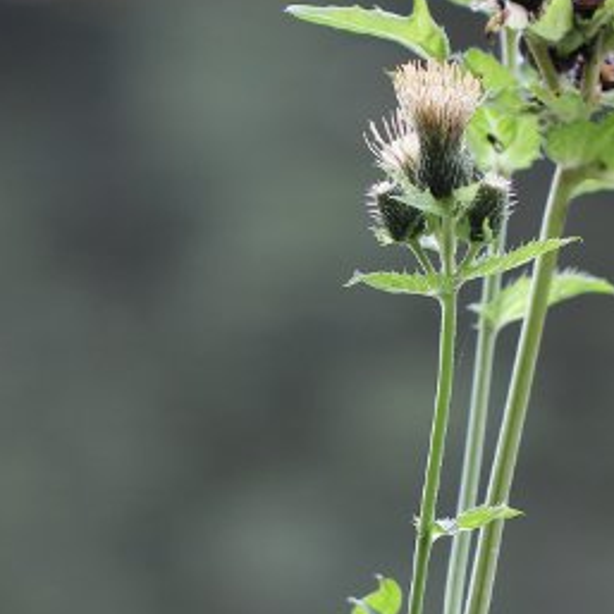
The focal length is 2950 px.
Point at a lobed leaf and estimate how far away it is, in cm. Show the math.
Position in the image: (383, 25)
Edge pixels: (287, 8), (447, 39)
Apparent span = sqrt((447 - 287)^2 + (39 - 8)^2) = 163 px
Real span: about 3.6 cm
Distance from the camera = focal length * real span / apparent span = 2950 * 3.6 / 163 = 65.2 cm
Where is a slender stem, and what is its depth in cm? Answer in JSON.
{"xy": [471, 467], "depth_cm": 65.6}
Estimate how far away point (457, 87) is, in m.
0.601
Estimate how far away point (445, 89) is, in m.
0.600
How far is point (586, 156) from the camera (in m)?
0.624
